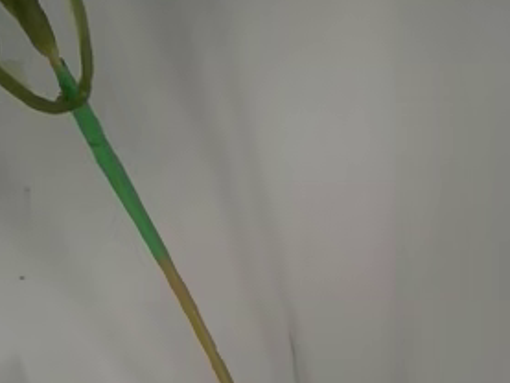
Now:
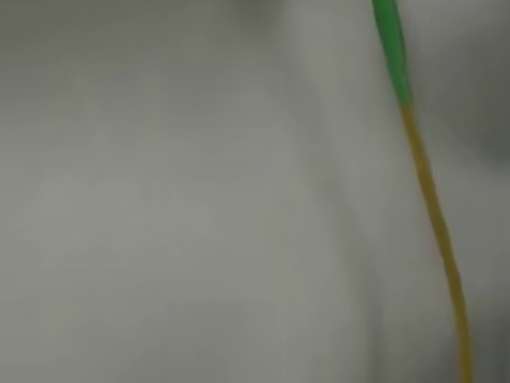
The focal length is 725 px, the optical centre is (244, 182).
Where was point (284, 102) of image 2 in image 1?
out of view
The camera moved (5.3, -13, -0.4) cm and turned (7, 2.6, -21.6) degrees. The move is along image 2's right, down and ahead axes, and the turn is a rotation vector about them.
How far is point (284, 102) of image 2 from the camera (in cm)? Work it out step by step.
Same point in image 1: out of view, so can't triangulate
Depth by eye ~ 16.2 cm
